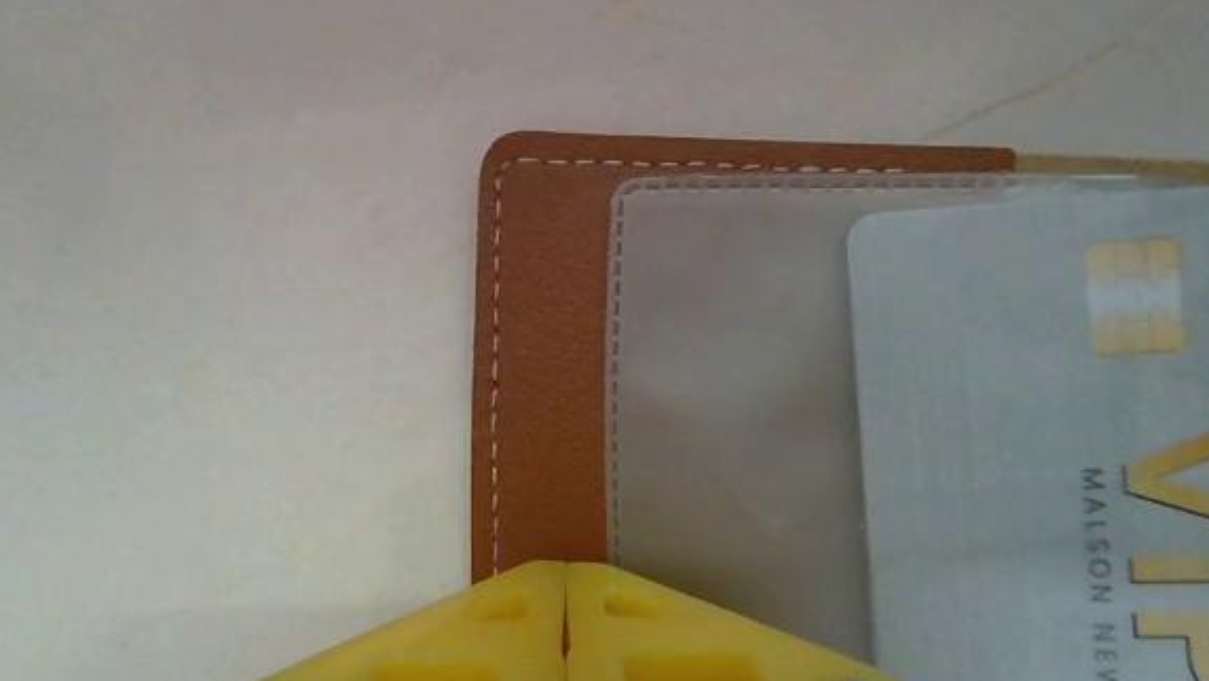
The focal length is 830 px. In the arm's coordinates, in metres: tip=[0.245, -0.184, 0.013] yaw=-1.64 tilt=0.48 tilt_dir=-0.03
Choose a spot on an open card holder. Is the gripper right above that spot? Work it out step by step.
Open card holder: pixel (546, 339)
Going straight down, the gripper lands at: (571, 601)
Error right in the image ~ -0.002 m
Error up in the image ~ 0.030 m
Image right, in the arm's axes = (cos(yaw), sin(yaw)) = (cos(-1.64), sin(-1.64)) = (-0.069, -0.998)
Image up, in the arm's axes = (-sin(yaw), cos(yaw)) = (0.998, -0.069)
Move = error right * image right + error up * image up = -0.002 * (-0.069, -0.998) + 0.030 * (0.998, -0.069) = (0.030, 0.000) m
New position = tip + move = (0.245, -0.184) + (0.030, 0.000) = (0.275, -0.184) m
Distance to move = sqrt(0.030**2 + 0.000**2) = 0.030 m
Lined up (within 0.02 m)? 0.030 >= 0.02, so no
